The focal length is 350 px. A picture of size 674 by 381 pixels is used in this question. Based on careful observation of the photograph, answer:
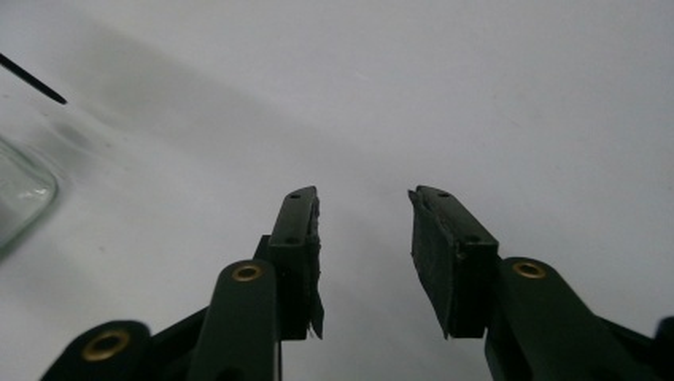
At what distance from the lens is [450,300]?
2.89 inches

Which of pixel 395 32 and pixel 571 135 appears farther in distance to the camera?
pixel 395 32

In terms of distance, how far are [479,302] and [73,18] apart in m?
0.32

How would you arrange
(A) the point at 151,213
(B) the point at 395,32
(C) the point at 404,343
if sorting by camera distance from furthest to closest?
(B) the point at 395,32, (A) the point at 151,213, (C) the point at 404,343

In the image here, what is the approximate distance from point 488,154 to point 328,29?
13.1 centimetres

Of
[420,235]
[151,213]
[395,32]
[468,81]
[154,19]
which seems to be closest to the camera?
[420,235]

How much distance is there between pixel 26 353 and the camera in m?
0.14

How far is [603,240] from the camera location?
0.15 metres

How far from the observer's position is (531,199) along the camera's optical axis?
16.2cm

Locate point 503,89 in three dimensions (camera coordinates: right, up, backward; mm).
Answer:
(94, 57, -194)

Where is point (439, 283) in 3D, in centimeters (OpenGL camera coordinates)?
(2.4, -2.2, -8.0)

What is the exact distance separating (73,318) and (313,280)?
0.429 ft

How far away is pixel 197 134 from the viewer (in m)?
0.19

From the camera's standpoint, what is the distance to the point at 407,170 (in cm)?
17.3

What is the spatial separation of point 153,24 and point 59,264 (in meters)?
0.17

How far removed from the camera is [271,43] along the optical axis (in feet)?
0.73

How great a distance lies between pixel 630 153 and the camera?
17.1 centimetres

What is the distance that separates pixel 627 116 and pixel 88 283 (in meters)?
0.28

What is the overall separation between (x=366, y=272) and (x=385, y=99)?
3.92 inches

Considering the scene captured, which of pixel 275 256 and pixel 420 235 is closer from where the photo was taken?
pixel 275 256

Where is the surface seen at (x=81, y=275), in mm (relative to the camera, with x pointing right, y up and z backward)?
(-115, -39, -155)

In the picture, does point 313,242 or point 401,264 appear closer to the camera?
point 313,242

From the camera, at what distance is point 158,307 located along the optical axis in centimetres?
14.7
